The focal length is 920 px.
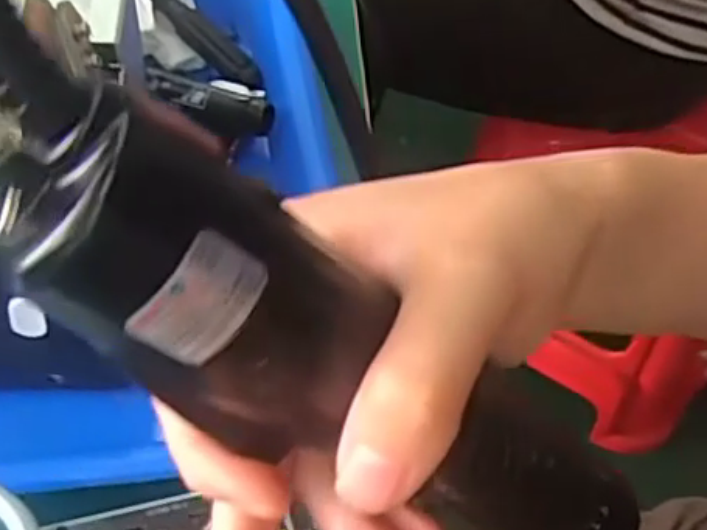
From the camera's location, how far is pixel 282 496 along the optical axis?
18.8cm

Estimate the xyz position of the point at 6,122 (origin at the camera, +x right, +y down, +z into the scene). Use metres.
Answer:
(-0.101, -0.041, 0.266)

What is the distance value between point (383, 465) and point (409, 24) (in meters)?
0.574

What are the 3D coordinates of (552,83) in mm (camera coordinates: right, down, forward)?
(160, -146, 753)

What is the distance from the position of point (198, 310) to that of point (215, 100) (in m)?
0.236

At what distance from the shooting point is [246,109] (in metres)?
0.367

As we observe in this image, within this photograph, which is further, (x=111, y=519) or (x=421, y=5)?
(x=421, y=5)

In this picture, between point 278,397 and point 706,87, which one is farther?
point 706,87

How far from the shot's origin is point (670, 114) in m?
0.804

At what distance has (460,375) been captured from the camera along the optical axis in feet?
0.557

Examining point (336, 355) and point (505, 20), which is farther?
point (505, 20)

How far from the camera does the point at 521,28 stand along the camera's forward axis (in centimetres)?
69.9

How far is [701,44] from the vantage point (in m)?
0.723

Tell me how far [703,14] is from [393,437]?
63.2cm

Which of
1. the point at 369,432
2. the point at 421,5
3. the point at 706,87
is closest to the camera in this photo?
the point at 369,432

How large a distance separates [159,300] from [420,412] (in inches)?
2.04

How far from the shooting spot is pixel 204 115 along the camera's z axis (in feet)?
1.226

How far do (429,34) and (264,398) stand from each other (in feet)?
1.881

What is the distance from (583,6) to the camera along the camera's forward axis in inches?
27.34

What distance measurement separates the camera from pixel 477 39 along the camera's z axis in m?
0.709

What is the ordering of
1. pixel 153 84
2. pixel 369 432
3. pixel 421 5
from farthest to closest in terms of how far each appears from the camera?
pixel 421 5 > pixel 153 84 > pixel 369 432

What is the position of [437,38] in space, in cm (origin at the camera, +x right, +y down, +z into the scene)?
(6.3, -17.1, 70.7)
